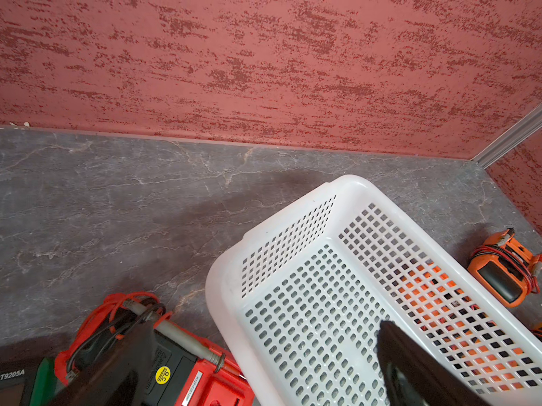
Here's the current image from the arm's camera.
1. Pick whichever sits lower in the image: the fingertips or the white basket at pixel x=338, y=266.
the fingertips
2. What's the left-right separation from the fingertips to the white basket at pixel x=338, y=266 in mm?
right: 115 millimetres
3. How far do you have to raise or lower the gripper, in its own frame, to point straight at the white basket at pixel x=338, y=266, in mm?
down: 156 millimetres
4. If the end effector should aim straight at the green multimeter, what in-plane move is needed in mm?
left: 205 millimetres, then down: 126 millimetres
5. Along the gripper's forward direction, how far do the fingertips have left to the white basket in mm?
about 215 millimetres
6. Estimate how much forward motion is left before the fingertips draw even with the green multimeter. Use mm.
about 45 millimetres
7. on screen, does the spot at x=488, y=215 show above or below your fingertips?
above
